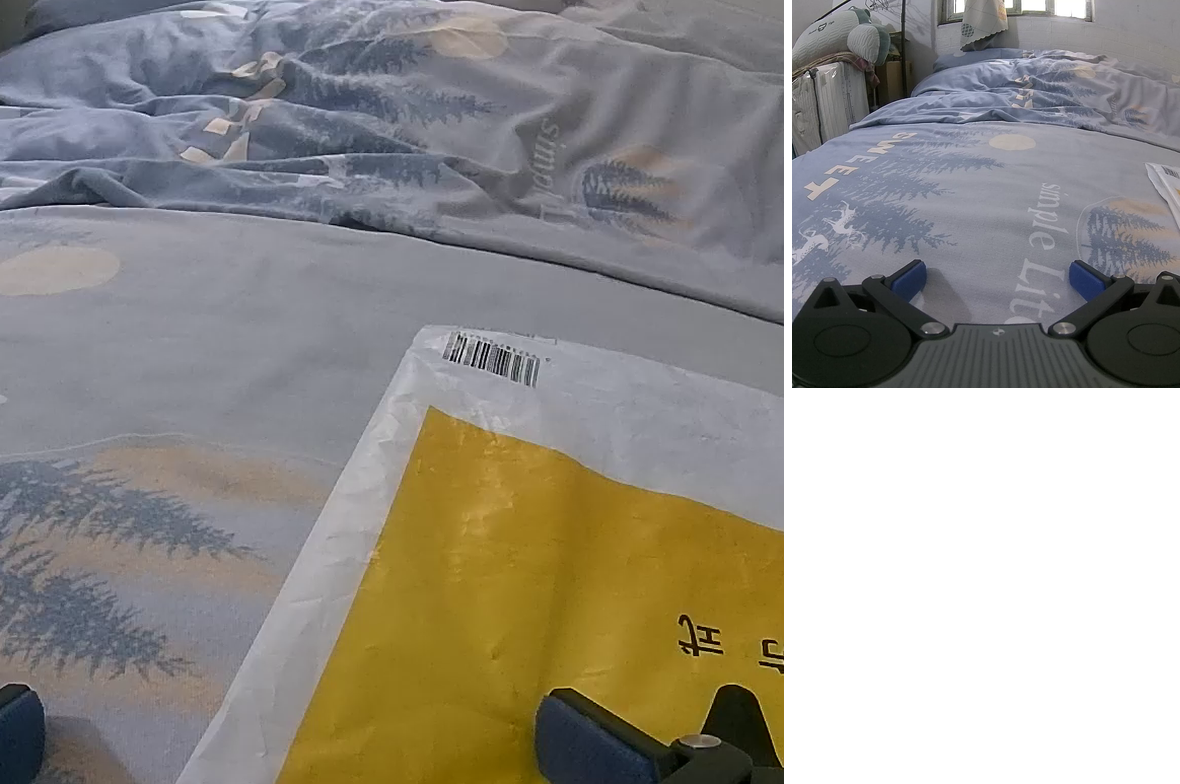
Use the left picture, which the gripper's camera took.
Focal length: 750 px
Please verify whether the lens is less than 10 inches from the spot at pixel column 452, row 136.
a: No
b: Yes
a
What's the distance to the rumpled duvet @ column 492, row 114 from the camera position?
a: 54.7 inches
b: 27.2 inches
b
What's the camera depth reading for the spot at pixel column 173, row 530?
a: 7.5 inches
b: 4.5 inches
a
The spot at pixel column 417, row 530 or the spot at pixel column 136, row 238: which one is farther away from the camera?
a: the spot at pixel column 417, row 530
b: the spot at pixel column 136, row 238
b
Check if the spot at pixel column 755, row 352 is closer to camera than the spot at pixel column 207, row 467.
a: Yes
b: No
b
